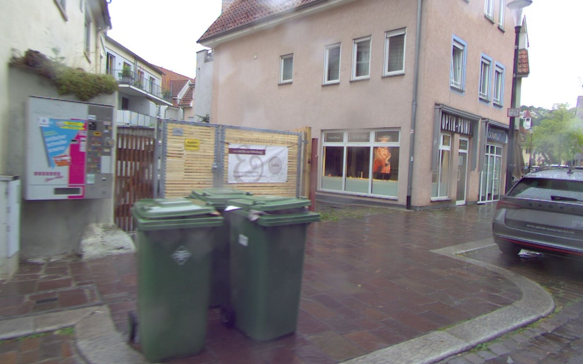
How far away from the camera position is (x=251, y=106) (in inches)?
623

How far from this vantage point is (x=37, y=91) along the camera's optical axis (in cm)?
465

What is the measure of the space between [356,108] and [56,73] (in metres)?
9.22

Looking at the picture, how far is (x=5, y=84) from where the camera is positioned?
4.45 m

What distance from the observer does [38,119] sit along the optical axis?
4443 millimetres

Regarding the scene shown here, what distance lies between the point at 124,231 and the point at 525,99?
910 centimetres

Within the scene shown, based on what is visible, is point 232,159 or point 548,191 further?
point 232,159

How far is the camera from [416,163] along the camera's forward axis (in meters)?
11.2

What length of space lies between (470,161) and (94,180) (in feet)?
41.3

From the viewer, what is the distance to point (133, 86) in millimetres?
28653

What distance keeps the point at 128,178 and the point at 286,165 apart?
11.4ft

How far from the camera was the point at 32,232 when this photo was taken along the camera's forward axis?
188 inches

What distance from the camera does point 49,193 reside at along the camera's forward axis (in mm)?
4627

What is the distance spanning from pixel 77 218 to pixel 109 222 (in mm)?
454

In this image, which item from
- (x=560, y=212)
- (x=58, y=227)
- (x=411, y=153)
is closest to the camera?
(x=58, y=227)

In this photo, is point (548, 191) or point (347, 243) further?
point (347, 243)

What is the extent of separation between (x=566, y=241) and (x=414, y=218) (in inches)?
228

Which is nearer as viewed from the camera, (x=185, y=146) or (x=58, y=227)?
(x=58, y=227)

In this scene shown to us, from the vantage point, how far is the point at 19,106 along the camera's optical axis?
4461 millimetres

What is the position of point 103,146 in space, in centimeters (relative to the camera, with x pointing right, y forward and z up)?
(-252, 503, 46)

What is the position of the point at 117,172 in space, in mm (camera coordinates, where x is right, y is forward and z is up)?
(-2748, 5961, 148)

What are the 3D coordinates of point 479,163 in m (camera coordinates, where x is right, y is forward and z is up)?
(6.69, 14.49, 0.64)

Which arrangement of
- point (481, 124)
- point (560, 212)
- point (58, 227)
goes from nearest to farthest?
point (58, 227)
point (560, 212)
point (481, 124)
